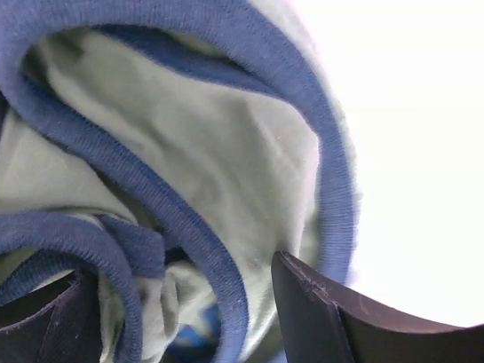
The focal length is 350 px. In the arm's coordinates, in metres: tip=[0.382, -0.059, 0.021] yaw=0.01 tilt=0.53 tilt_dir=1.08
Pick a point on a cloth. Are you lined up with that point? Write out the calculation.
Cloth: at (154, 141)
Going straight down, the gripper lands at: (196, 257)
Gap right in the image: about -0.016 m
Gap up in the image: about 0.052 m
Image right, in the arm's axes = (cos(yaw), sin(yaw)) = (cos(0.01), sin(0.01)) = (1.000, 0.010)
Image up, in the arm's axes = (-sin(yaw), cos(yaw)) = (-0.010, 1.000)
Move = gap right * image right + gap up * image up = -0.016 * (1.000, 0.010) + 0.052 * (-0.010, 1.000) = (-0.017, 0.052) m
Target = tip + move = (0.382, -0.059) + (-0.017, 0.052) = (0.365, -0.007) m
Length of the move = sqrt((-0.017)^2 + 0.052^2) = 0.055 m
Lined up (within 0.02 m)? 0.055 >= 0.02, so no
